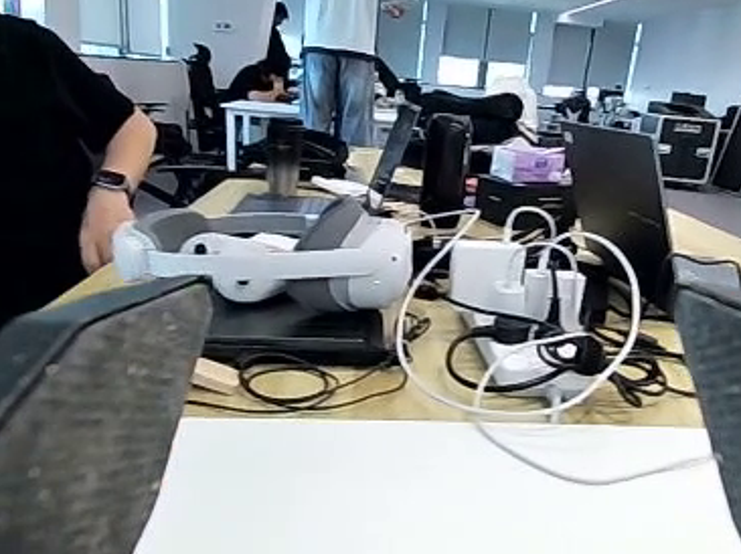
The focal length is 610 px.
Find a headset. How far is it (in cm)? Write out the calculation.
Location: (347, 261)
Endpoints: (114, 254), (412, 254)
Size in pixels = 412 - 114 = 298 px
Actual size: about 27.9 cm
Distance = focal length * actual size / size in pixels = 610 * 27.9 / 298 = 57.1 cm
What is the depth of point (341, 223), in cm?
60.6
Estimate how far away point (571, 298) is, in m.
0.629
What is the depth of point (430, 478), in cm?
41.5
